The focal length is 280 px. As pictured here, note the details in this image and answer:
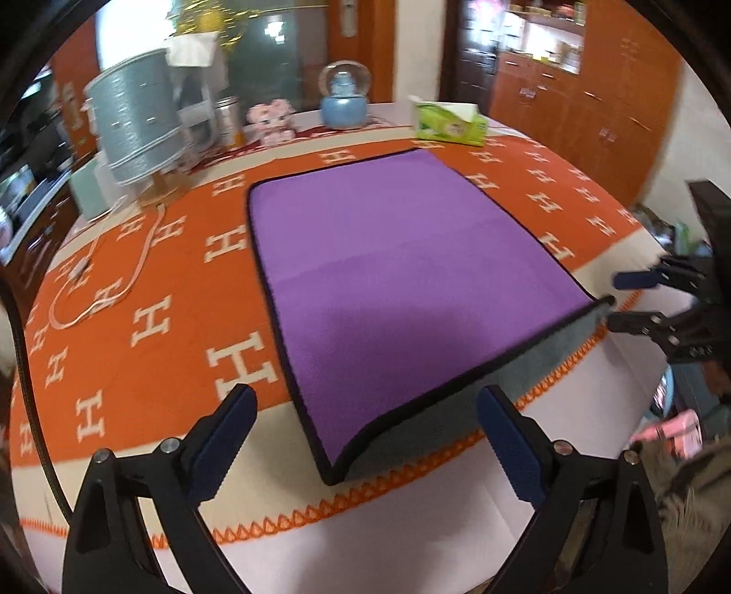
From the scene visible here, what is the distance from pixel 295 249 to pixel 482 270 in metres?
0.174

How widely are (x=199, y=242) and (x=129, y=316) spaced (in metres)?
0.115

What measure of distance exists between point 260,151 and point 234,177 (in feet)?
0.354

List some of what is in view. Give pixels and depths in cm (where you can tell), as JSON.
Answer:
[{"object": "grey cylindrical container", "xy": [134, 114]}, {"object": "orange H-patterned tablecloth", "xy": [150, 366], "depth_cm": 18.4}, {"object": "pink plush toy", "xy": [271, 119], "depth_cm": 41.2}, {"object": "blue snow globe", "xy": [344, 98], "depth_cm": 43.2}, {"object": "white cable", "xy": [139, 269]}, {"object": "purple towel", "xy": [402, 283], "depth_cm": 22.9}]

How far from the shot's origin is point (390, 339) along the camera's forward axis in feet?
0.649

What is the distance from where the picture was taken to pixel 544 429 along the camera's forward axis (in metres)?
0.159

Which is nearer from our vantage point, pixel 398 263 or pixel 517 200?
pixel 398 263

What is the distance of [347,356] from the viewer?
190mm

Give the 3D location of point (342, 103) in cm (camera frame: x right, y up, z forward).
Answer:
(-4.1, 39.8, 43.7)

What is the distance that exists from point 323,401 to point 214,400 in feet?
0.262

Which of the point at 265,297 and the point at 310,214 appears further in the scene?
the point at 310,214

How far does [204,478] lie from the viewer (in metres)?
0.062

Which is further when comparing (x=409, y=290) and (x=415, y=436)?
(x=409, y=290)

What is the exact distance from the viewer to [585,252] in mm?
275

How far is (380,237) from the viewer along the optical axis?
0.263m

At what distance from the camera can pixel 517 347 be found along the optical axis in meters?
0.172

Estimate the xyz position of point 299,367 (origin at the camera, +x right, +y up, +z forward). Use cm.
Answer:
(-4.4, -3.9, 18.5)

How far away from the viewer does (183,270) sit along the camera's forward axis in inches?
9.74
